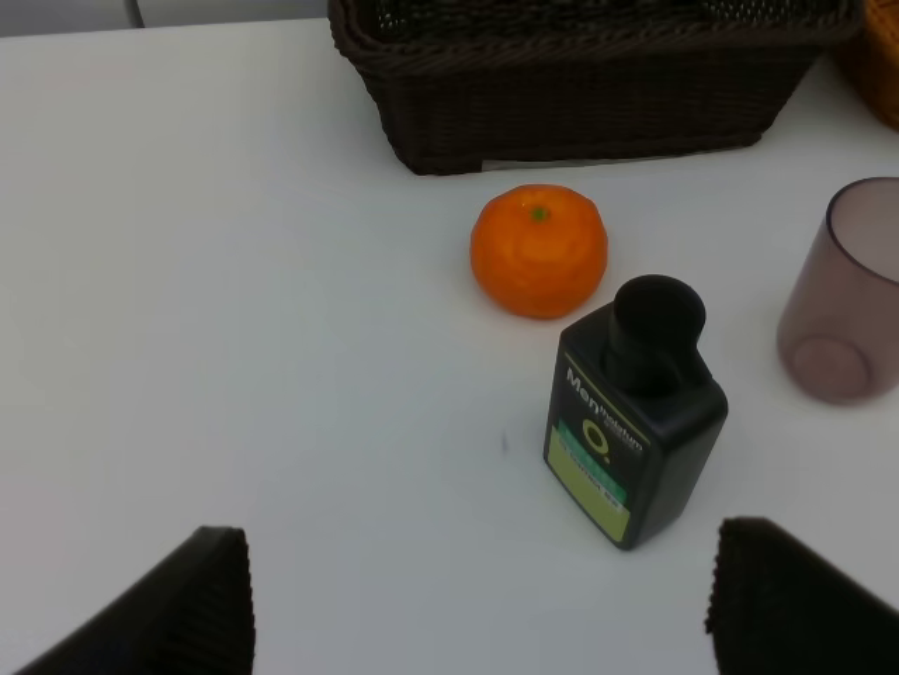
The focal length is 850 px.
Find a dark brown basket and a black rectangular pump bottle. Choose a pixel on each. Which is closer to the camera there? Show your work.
Dark brown basket: pixel (475, 83), depth ≈ 47.2 cm
Black rectangular pump bottle: pixel (638, 407), depth ≈ 31.5 cm
Comparison: 31.5 < 47.2
Closer to the camera: black rectangular pump bottle
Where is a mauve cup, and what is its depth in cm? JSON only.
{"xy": [837, 333], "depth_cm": 39.1}
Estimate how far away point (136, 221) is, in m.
0.507
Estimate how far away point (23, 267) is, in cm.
48.3
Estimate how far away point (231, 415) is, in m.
0.428
